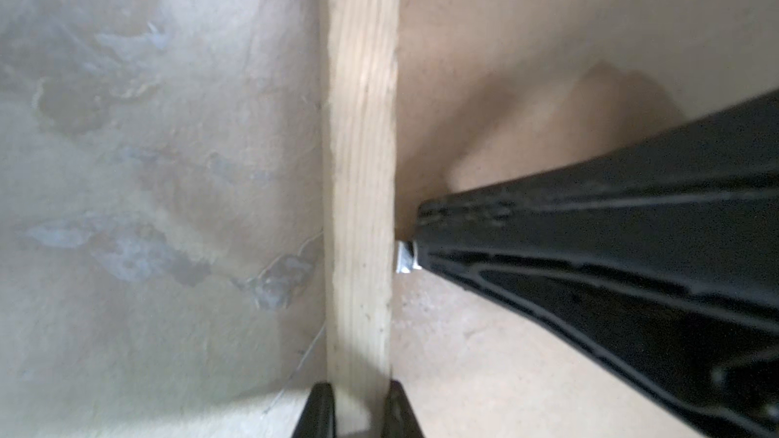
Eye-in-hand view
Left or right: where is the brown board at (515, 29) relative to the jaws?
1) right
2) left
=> 1)
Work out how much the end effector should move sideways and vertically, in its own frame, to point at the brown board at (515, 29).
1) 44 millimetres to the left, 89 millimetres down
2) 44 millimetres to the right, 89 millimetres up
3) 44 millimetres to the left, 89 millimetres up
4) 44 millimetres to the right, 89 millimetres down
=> 2)
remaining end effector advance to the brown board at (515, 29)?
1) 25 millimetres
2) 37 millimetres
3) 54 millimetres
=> 2)
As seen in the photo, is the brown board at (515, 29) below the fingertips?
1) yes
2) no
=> 2)
